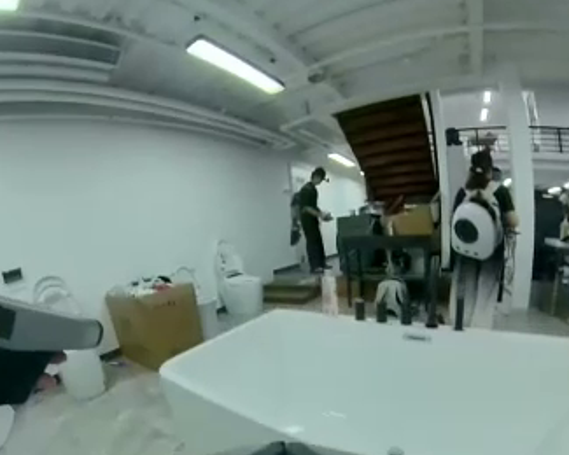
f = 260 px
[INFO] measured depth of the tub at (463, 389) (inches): 27
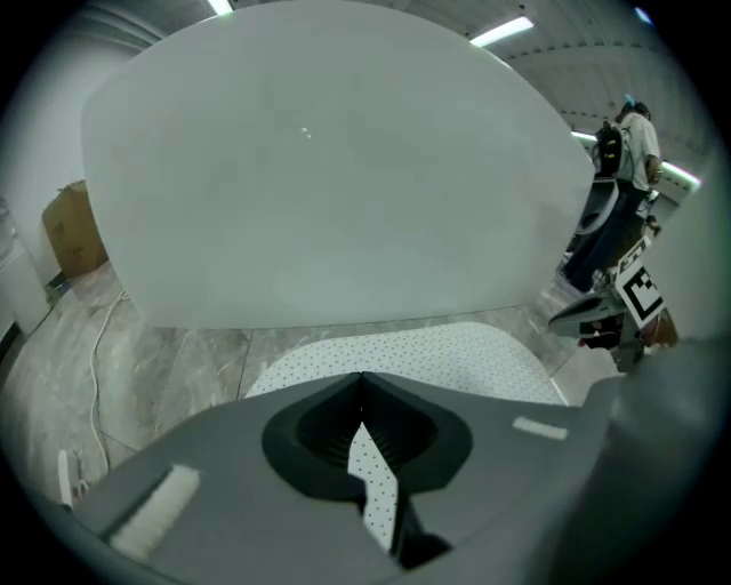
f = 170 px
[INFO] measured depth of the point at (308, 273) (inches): 12
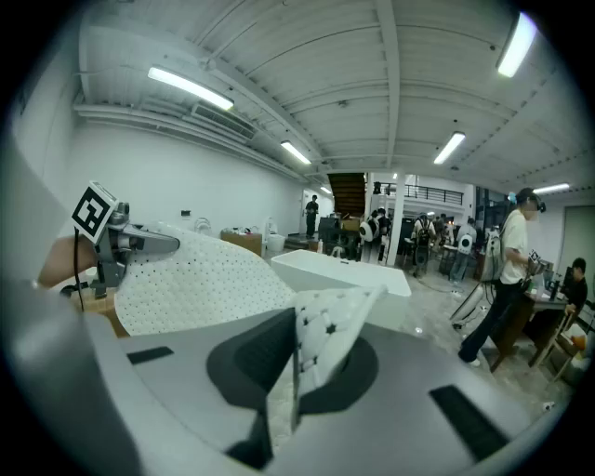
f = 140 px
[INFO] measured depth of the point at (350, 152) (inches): 130
